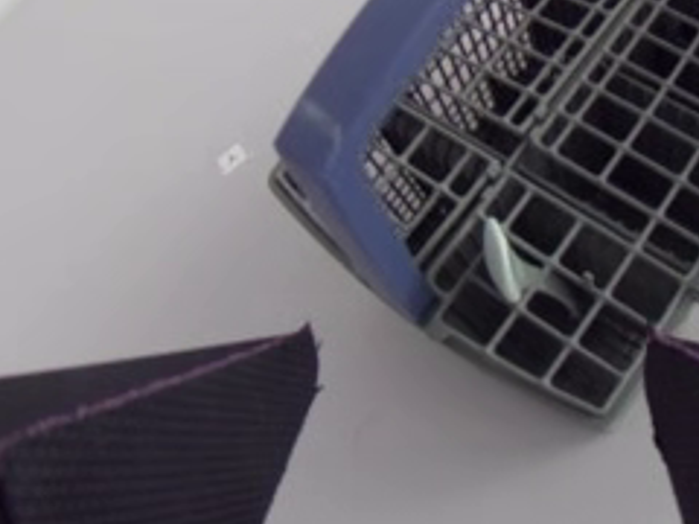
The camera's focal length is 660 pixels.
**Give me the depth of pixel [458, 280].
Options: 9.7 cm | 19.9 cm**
19.9 cm

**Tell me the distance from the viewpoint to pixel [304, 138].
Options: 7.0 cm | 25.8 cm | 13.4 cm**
13.4 cm

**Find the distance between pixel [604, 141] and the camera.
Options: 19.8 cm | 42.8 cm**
19.8 cm

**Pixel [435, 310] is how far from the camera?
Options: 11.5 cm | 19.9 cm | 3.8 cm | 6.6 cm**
19.9 cm

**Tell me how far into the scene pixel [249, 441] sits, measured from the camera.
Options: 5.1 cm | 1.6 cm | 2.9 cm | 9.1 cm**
9.1 cm

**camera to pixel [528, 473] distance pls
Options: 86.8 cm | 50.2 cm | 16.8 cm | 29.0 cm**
29.0 cm

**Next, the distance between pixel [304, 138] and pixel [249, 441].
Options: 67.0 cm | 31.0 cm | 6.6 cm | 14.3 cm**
6.6 cm

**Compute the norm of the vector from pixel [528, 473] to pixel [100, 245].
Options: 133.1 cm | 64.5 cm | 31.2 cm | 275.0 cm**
31.2 cm

